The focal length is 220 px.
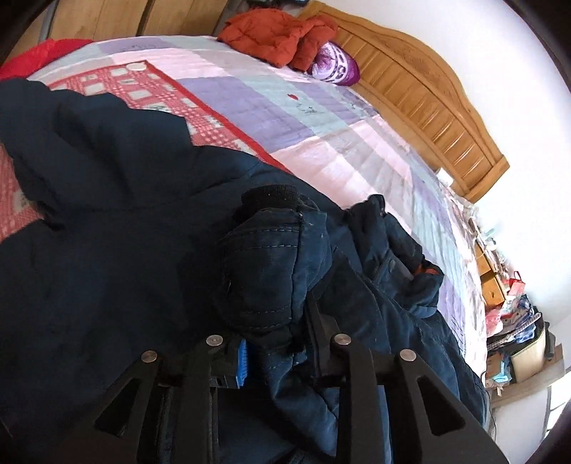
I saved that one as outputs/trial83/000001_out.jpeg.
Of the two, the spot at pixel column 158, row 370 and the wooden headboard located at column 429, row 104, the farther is the wooden headboard located at column 429, row 104.
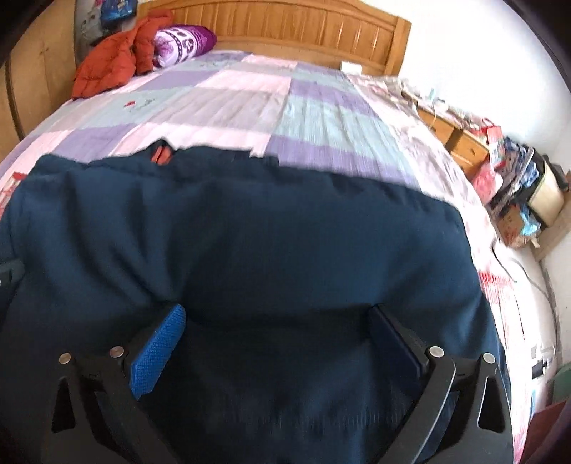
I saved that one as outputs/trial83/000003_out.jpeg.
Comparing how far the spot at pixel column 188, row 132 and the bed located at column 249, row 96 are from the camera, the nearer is the spot at pixel column 188, row 132.
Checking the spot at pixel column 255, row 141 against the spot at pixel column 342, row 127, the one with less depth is the spot at pixel column 255, row 141.
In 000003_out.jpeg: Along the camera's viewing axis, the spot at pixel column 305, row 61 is 111.7 centimetres out.
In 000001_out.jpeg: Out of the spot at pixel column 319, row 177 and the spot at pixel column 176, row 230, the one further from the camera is the spot at pixel column 319, row 177.
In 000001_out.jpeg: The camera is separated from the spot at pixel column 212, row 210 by 18.4 centimetres.
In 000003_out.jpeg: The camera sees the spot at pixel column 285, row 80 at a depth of 71.0 centimetres.
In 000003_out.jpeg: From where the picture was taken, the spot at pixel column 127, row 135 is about 36.3 centimetres away.
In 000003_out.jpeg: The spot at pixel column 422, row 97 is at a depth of 105.0 centimetres.
